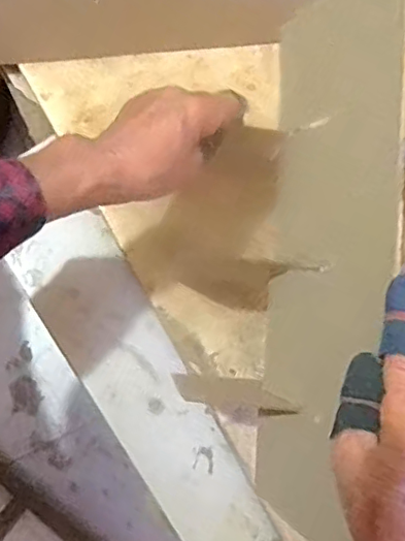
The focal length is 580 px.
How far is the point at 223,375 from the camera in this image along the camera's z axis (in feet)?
1.814

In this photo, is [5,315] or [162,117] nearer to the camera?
[162,117]

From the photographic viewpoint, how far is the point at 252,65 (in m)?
0.626

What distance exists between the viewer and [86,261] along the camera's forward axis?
1.893 feet

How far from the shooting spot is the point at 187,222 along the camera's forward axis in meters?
0.566

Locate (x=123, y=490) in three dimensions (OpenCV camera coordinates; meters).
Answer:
(-0.106, 0.286, 0.763)

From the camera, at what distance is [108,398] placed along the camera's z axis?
0.558 metres

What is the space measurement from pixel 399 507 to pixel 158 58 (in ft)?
1.613

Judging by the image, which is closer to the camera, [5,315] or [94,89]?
[94,89]

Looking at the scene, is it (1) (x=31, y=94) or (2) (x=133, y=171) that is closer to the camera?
(2) (x=133, y=171)

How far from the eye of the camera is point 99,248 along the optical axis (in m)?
0.578

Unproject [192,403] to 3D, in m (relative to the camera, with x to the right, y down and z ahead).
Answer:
(-0.012, 0.125, 0.559)

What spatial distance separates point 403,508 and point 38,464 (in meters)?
0.594

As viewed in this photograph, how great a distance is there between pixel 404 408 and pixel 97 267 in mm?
360

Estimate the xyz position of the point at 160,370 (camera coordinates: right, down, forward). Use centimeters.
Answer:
(-4.2, 9.5, 55.9)

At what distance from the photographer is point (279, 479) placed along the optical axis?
21.23 inches

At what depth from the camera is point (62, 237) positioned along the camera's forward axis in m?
0.581

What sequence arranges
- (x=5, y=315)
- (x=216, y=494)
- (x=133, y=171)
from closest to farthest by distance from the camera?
(x=133, y=171) → (x=216, y=494) → (x=5, y=315)

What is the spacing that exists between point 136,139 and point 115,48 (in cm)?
26.3

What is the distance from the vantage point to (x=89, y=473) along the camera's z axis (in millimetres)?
765

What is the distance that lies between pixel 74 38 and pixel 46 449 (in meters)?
0.517

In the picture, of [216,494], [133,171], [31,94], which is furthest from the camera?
[31,94]

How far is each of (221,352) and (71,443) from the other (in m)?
0.327
